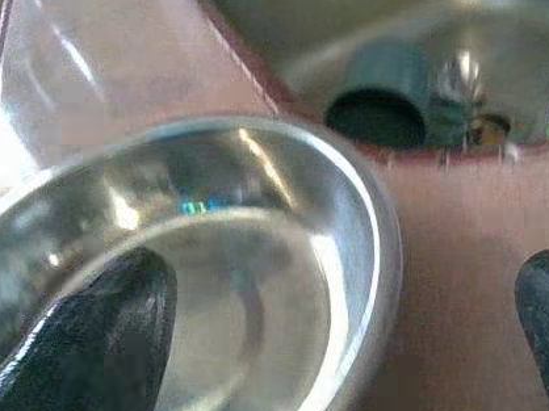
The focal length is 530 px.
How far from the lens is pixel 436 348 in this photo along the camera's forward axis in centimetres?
12.6

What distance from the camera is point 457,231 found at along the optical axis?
15.0 centimetres

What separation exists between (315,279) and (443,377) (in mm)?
50

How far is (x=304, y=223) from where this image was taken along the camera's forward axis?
0.557ft

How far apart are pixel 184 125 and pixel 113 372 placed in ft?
0.397

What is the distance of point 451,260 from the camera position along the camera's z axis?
144 mm

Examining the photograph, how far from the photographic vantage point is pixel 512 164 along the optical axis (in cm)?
16.3

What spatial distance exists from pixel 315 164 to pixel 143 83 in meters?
0.168

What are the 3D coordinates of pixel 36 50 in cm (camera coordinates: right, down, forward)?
(-16.7, -10.8, 39.6)

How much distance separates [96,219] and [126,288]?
4.59 inches

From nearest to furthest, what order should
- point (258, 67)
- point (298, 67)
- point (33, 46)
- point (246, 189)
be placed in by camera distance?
point (246, 189)
point (258, 67)
point (33, 46)
point (298, 67)

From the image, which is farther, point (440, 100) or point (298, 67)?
point (298, 67)

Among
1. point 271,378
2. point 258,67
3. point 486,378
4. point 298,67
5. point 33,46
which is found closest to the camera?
point 486,378

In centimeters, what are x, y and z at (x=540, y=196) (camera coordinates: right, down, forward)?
(7.8, -0.3, 15.0)

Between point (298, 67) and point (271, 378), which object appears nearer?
point (271, 378)

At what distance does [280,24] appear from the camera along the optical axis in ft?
1.666

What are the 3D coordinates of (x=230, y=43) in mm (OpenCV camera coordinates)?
(-23, -87, 296)

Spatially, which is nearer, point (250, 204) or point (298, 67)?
point (250, 204)

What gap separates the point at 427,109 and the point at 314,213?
0.845 feet

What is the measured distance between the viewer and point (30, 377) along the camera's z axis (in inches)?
2.48

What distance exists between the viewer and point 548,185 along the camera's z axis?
152 mm

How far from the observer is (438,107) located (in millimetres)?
413

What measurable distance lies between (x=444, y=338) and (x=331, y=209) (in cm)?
5.0
